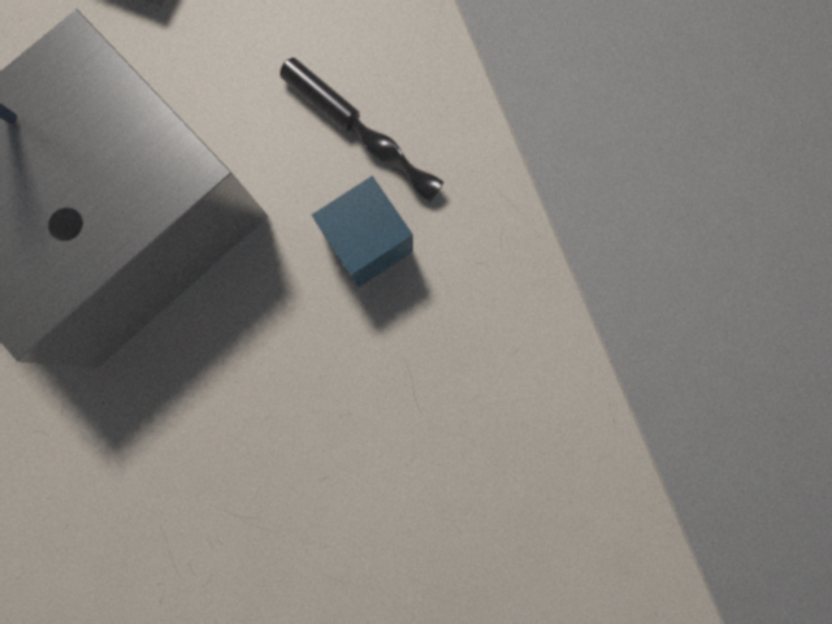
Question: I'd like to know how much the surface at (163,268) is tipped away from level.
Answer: 90 deg.

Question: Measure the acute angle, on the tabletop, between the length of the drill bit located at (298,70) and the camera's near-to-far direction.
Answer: 48 deg.

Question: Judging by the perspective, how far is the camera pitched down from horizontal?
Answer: 82 deg.

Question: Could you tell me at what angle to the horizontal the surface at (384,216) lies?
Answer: 0 deg.

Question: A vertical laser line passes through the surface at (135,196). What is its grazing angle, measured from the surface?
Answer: 90 deg.

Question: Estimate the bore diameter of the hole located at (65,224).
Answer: 1.3 centimetres.

